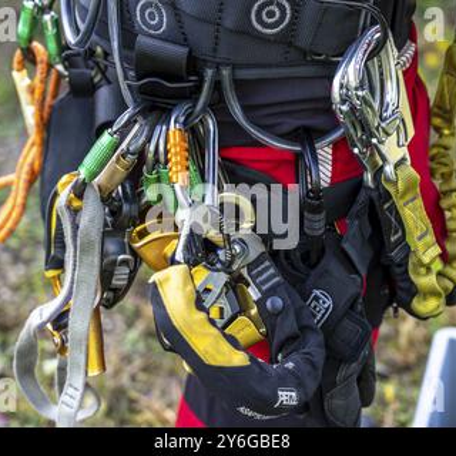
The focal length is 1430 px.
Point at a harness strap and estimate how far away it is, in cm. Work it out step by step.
Pixel: (83, 308)
Edges: (71, 425), (94, 188)
Apparent size = √((94 - 71)² + (425 - 188)²) = 238 px
True size ≈ 24.8 cm
Distance from the camera = focal length × true size / apparent size = 1430 × 24.8 / 238 = 149.0 cm
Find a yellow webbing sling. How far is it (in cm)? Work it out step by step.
Pixel: (449, 167)
Edges: (449, 47), (452, 287)
Apparent size = √((452 - 449)² + (287 - 47)²) = 240 px
True size ≈ 29.3 cm
Distance from the camera = focal length × true size / apparent size = 1430 × 29.3 / 240 = 174.6 cm
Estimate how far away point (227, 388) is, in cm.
142.2
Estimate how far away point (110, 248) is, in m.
1.546
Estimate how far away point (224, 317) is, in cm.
150.0
